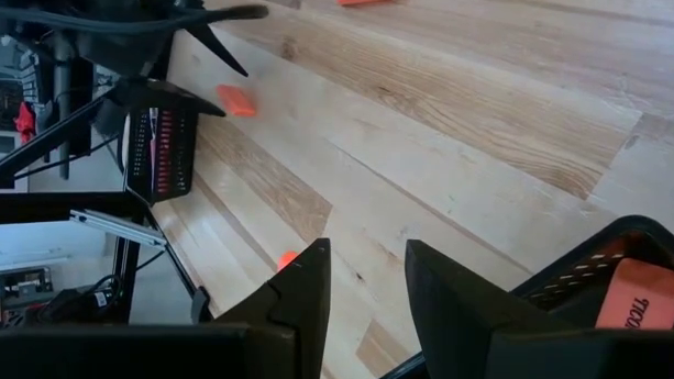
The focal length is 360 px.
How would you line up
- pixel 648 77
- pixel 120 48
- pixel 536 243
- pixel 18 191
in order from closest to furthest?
pixel 648 77
pixel 536 243
pixel 120 48
pixel 18 191

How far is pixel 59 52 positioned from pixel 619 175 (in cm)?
108.2

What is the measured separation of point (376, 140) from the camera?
25.6cm

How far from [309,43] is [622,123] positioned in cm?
23.1

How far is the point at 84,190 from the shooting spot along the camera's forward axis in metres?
0.579

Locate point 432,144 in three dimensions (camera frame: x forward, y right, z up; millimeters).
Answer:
(224, 60, 28)

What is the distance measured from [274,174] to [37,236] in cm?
410.4

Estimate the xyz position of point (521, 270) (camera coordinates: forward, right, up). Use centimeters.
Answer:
(18.7, 9.7, -4.3)

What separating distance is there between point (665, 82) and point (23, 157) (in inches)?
25.35

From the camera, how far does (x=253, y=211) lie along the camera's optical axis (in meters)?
0.371

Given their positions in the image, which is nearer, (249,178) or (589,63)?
(589,63)

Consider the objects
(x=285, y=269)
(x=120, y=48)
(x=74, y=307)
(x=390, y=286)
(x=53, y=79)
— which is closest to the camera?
(x=285, y=269)

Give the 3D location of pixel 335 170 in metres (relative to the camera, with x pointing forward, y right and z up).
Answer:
(0.284, -0.001, 0.015)

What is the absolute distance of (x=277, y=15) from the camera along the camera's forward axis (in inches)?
13.28

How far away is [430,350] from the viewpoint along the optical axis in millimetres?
83

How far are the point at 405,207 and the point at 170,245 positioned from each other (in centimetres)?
42.9

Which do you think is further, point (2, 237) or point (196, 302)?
point (2, 237)

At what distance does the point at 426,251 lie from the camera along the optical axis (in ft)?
0.310

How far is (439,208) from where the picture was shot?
221mm

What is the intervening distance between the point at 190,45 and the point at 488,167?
1.417 feet

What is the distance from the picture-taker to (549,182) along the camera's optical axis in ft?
0.585

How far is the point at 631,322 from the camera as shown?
14.9cm
